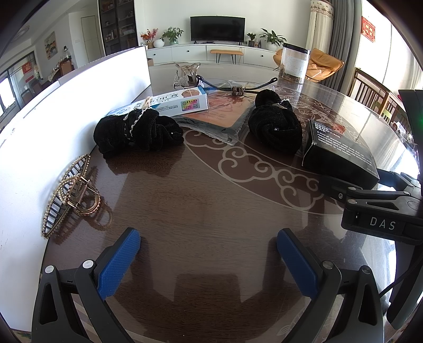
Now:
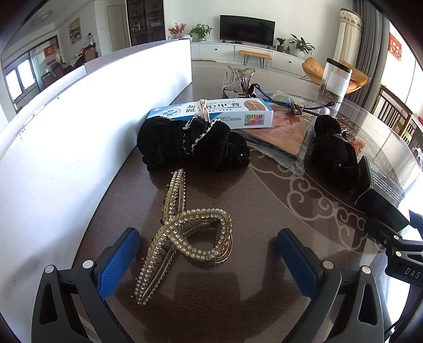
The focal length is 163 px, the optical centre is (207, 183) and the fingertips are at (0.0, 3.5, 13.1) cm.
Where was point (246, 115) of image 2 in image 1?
[182, 102]
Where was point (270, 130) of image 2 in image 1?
[207, 111]
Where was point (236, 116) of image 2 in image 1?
[173, 104]
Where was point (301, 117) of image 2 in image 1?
[244, 97]
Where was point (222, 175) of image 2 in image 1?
[159, 153]
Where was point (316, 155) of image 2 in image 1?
[250, 124]
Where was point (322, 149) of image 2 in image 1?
[254, 118]
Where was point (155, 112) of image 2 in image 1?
[111, 112]
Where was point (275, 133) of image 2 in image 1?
[211, 113]
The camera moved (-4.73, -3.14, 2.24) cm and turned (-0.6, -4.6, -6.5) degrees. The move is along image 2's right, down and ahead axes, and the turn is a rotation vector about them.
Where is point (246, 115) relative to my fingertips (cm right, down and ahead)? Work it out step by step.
In image 1: (182, 102)
Lens distortion: too large to triangulate
Estimated depth: about 16.2 cm
Right of the camera: about 4.3 cm
Down from the camera: about -7.4 cm
Offset = (right, down, depth) - fingertips = (4.3, -7.4, 16.2) - (0.0, 3.5, 13.1) = (4.3, -10.9, 3.1) cm
Is that point where the fingertips would close? no
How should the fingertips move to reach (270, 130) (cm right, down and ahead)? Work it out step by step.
In image 1: (207, 111)
Lens distortion: too large to triangulate
Estimated depth: about 17.4 cm
Right of the camera: about 7.5 cm
Down from the camera: about -6.3 cm
Offset = (right, down, depth) - fingertips = (7.5, -6.3, 17.4) - (0.0, 3.5, 13.1) = (7.5, -9.8, 4.3) cm
Is that point where the fingertips would close? no
